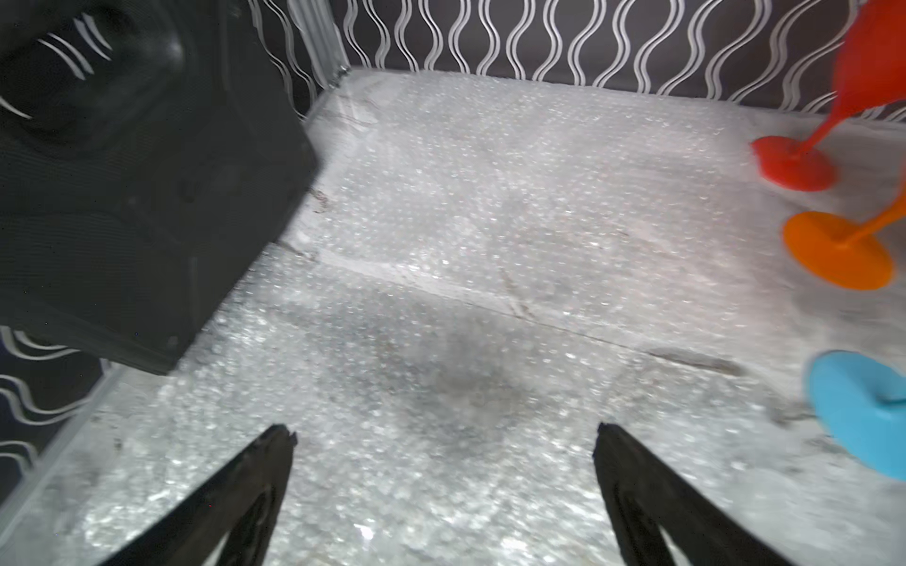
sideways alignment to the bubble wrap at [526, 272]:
right: 7.0 cm
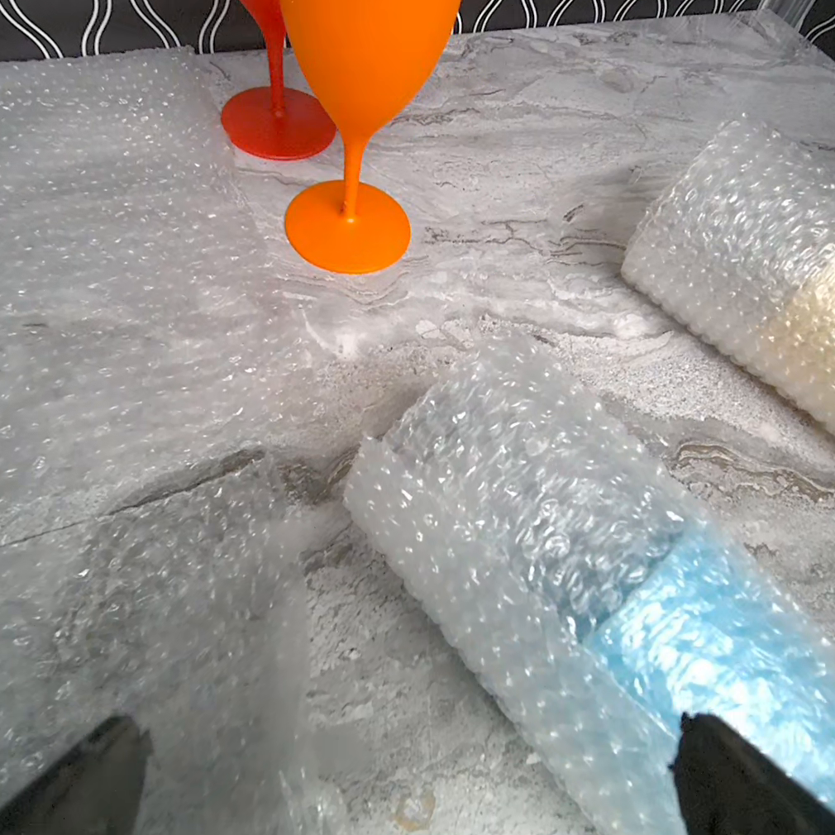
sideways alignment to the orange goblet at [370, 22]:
left: 1.8 cm
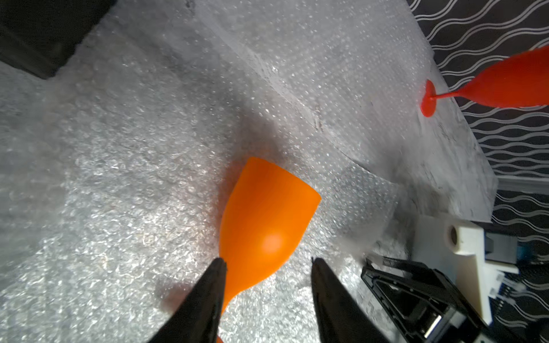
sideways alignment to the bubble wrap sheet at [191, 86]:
left: 7.9 cm
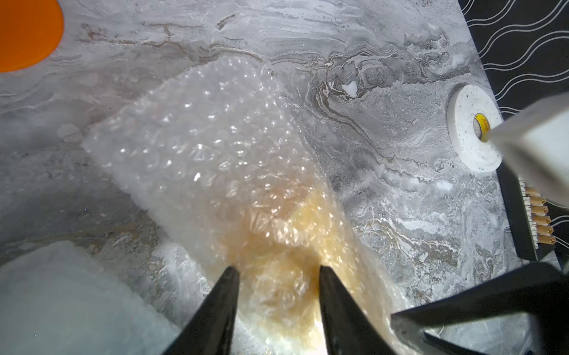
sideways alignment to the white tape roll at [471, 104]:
right: 28.1 cm
